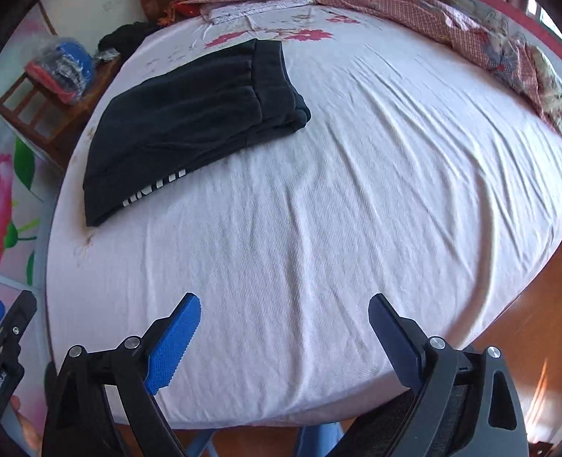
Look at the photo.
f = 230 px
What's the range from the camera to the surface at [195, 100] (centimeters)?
20.7 cm
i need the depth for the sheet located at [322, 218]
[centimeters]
19.7 cm
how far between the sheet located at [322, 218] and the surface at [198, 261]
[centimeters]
11.8 cm
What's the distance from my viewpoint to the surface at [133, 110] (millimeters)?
221 mm
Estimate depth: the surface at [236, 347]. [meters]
0.166 m
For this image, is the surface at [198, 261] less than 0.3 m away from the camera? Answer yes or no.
yes
